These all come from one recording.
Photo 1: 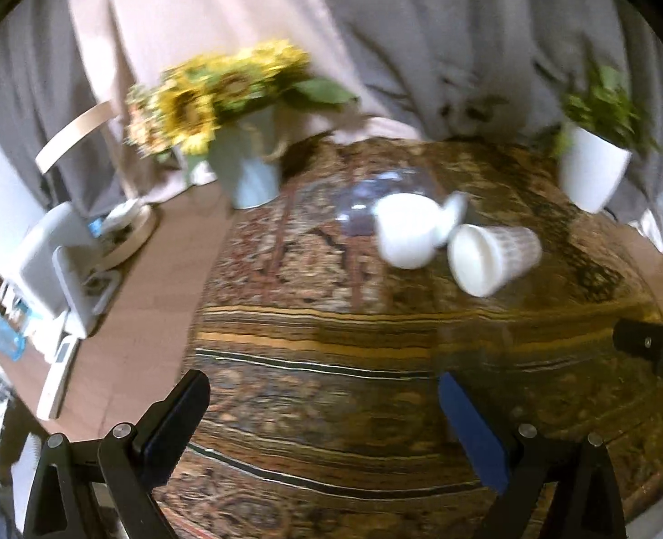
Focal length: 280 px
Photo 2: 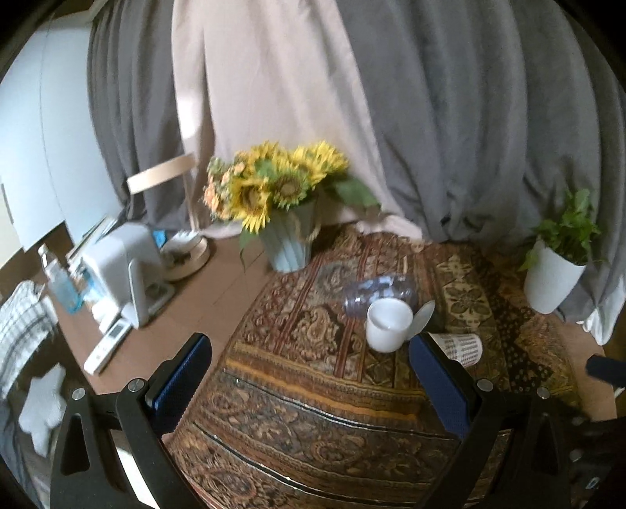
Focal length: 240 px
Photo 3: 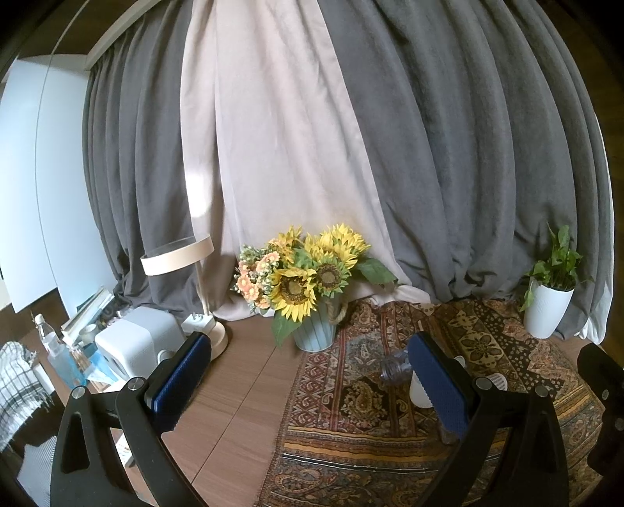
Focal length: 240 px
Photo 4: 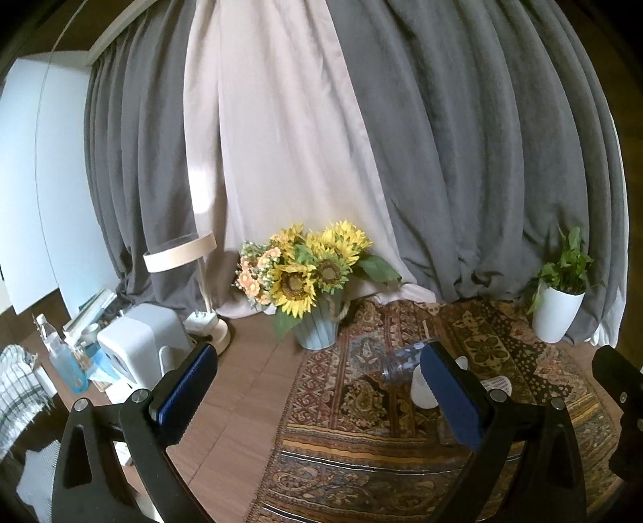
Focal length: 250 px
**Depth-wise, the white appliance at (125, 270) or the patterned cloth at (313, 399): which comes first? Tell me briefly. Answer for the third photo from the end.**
Going with the patterned cloth.

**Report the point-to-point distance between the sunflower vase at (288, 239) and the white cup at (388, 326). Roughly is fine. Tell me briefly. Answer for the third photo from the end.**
Just about 0.26 meters.

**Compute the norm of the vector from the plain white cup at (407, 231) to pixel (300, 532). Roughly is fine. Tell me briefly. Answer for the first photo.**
They're about 0.29 meters apart.

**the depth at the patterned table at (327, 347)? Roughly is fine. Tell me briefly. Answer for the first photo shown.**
The camera is 0.26 meters from the patterned table at (327, 347).

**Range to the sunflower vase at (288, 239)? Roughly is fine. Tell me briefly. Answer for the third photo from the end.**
About 0.48 meters.

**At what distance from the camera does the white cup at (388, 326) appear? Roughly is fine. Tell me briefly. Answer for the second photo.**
The camera is 0.32 meters from the white cup at (388, 326).

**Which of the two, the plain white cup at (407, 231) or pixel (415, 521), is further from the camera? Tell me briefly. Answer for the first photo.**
My answer is the plain white cup at (407, 231).

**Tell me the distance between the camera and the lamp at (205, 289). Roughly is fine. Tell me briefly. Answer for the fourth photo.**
Roughly 0.66 meters from the viewpoint.

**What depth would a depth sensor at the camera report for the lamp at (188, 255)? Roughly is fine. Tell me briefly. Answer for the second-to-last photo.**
Somewhere near 0.44 meters.

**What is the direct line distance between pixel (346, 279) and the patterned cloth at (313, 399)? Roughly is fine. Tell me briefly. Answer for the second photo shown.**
I'd say 0.27 meters.

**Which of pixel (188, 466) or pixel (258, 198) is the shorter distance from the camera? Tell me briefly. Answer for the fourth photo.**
Pixel (188, 466), by the look of it.

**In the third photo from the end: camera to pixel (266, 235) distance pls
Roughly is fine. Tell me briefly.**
Depth: 0.48 meters.

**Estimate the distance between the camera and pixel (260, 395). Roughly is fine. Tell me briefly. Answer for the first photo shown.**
I'd say 0.23 meters.

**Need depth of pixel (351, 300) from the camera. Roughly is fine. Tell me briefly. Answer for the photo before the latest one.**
Roughly 0.62 meters from the viewpoint.

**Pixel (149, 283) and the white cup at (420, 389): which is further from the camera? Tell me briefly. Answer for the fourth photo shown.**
The more distant is pixel (149, 283).

